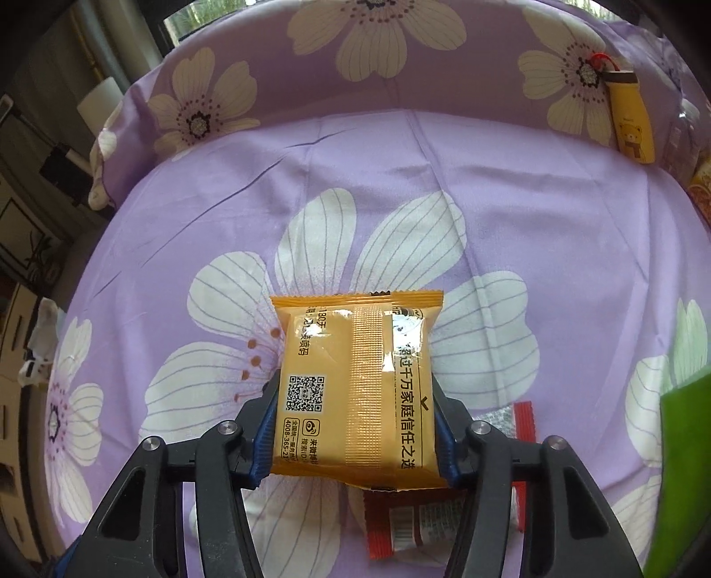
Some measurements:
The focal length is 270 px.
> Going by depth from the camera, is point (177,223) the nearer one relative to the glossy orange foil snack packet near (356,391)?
no
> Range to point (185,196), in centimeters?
23.2 cm, roughly.
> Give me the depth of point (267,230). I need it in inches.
Depth: 7.4 in.
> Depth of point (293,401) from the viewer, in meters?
Point (293,401) sits about 0.092 m away.
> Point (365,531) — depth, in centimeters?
About 9.6 cm from the camera.
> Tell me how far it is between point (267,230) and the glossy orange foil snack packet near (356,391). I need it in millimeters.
About 142 mm.
